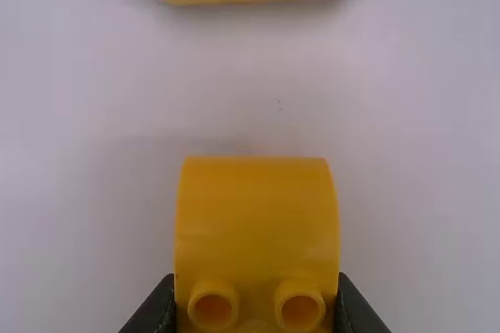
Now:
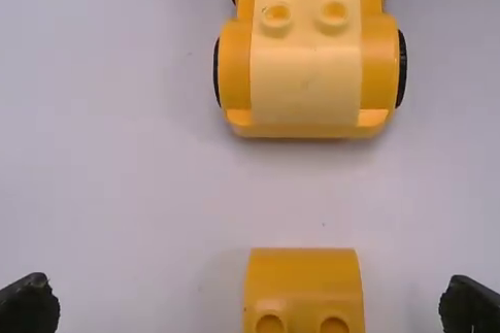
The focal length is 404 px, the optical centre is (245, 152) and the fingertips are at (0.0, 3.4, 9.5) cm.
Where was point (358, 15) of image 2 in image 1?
out of view
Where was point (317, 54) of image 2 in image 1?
out of view
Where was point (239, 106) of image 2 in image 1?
out of view
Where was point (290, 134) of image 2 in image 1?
out of view
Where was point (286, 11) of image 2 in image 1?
out of view
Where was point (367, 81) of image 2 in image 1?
out of view
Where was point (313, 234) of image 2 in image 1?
[270, 122]
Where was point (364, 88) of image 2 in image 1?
out of view
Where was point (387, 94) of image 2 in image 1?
out of view
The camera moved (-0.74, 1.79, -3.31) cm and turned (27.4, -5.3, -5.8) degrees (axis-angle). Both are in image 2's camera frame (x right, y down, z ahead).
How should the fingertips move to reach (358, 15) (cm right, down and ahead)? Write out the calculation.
In image 1: out of view, so can't triangulate
Estimated depth ≈ 11.8 cm
Right of the camera = (x − centre x) × depth / focal length = (358 − 245) × 11.8 / 404 = 3.3 cm
Down from the camera = (y − centre y) × depth / focal length = (15 − 152) × 11.8 / 404 = -4.0 cm
Offset = (right, down, depth) − fingertips = (3.3, -4.0, 11.8) − (0.0, 3.4, 9.5) = (3.3, -7.4, 2.3) cm
Between the fingers? no
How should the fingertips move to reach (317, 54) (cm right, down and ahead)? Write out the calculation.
In image 1: out of view, so can't triangulate
Estimated depth ≈ 11.5 cm
Right of the camera = (x − centre x) × depth / focal length = (317 − 245) × 11.5 / 404 = 2.0 cm
Down from the camera = (y − centre y) × depth / focal length = (54 − 152) × 11.5 / 404 = -2.8 cm
Offset = (right, down, depth) − fingertips = (2.0, -2.8, 11.5) − (0.0, 3.4, 9.5) = (2.0, -6.2, 2.0) cm
Between the fingers? no
